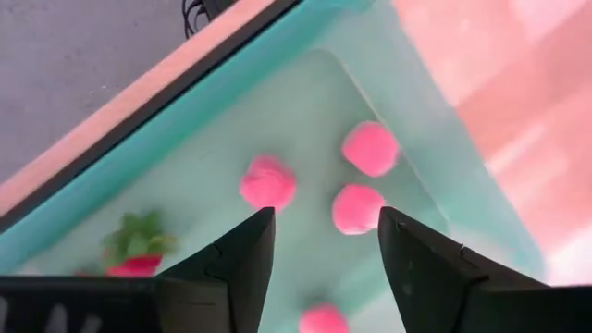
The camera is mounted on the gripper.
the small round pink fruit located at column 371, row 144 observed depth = 6.8 inches.
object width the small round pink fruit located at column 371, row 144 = 1.3 inches.
